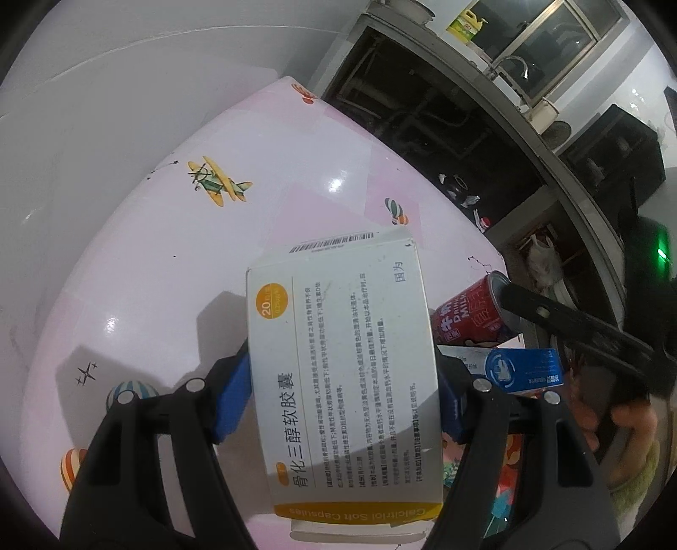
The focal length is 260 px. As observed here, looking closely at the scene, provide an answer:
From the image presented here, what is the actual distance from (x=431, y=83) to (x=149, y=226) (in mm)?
1151

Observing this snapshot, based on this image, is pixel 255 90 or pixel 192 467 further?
pixel 255 90

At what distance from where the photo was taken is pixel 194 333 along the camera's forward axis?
5.89 inches

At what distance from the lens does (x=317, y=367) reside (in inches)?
3.69

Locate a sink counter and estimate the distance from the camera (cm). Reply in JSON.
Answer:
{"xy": [486, 82], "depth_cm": 68.1}

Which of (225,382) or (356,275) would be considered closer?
(225,382)

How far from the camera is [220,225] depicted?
19.9cm

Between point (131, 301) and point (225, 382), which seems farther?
point (131, 301)

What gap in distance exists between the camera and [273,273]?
4.27 inches

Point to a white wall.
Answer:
(105, 105)

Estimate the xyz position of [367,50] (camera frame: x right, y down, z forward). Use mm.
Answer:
(137, -1127, 982)

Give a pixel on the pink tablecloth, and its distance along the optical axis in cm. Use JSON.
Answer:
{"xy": [169, 236], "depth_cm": 17.0}

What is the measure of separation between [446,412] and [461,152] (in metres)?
1.479

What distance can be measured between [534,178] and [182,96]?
142.8 centimetres

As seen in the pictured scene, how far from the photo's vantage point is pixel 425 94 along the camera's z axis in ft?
3.406

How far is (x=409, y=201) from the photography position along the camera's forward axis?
0.381 m

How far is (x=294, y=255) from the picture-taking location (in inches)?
4.36

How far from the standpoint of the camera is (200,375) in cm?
13.9

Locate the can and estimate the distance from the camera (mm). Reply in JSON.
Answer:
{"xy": [473, 313], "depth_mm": 204}

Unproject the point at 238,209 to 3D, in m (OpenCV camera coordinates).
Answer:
(-0.091, -0.054, 0.216)

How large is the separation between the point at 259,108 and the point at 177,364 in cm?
35.2
